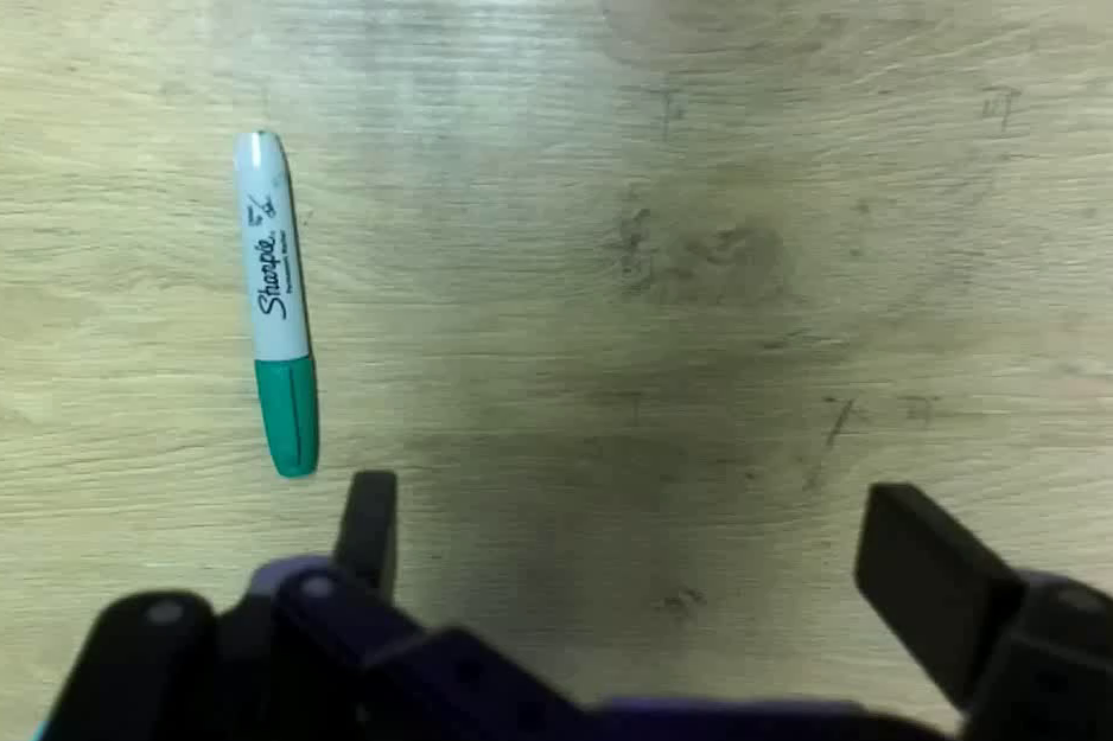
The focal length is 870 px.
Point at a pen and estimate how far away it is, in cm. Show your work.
Position in the image: (265, 203)
Edges: (254, 132), (297, 476)
Apparent size = √((297 - 254)² + (476 - 132)²) = 347 px
Physical size ≈ 13.9 cm
Depth = focal length · physical size / apparent size = 870 · 13.9 / 347 = 34.9 cm
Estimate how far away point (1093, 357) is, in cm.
35.7
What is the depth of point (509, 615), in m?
0.403
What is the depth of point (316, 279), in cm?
35.0
